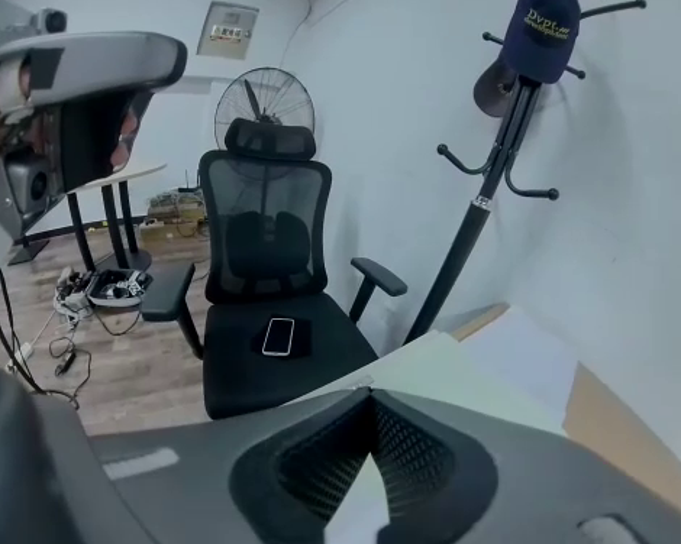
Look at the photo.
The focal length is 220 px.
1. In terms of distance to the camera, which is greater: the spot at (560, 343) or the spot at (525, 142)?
the spot at (525, 142)
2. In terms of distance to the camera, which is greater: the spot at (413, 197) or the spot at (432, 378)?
the spot at (413, 197)
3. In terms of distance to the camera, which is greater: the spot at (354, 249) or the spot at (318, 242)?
the spot at (354, 249)
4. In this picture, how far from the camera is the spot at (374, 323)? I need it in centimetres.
103.9 centimetres
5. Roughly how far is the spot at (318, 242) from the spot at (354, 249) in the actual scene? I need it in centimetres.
28.0 centimetres
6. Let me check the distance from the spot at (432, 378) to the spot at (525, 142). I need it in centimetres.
62.6 centimetres
